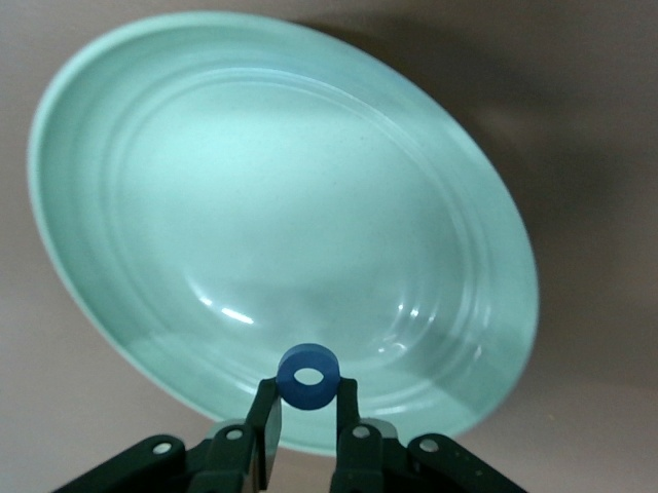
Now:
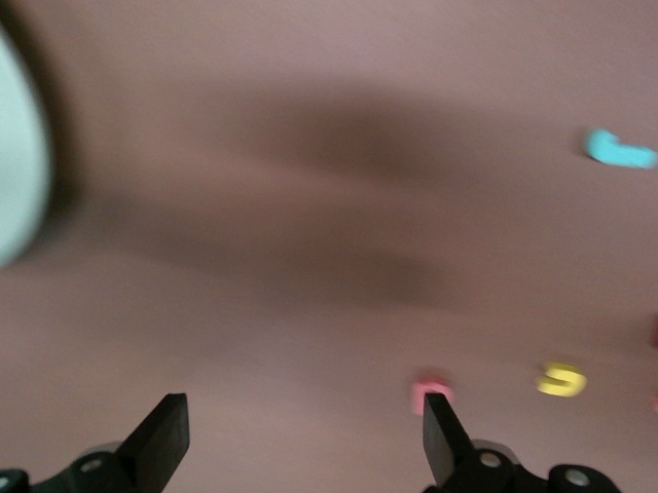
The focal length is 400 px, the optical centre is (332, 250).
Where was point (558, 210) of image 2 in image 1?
out of view
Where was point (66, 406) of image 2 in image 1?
out of view
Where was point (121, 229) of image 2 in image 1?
[572, 381]
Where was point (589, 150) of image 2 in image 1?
out of view
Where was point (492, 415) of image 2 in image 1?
out of view
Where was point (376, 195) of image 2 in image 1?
out of view
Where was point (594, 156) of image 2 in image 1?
out of view
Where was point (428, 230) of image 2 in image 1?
out of view
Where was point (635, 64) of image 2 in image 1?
out of view
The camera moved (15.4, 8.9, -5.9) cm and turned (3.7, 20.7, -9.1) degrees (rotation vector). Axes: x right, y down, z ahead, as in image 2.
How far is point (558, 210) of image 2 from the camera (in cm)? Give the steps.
Same point in image 1: out of view, so can't triangulate
Estimated depth ≈ 22.6 cm
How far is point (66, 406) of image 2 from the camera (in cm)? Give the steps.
Same point in image 1: out of view, so can't triangulate
Estimated depth ≈ 31.9 cm
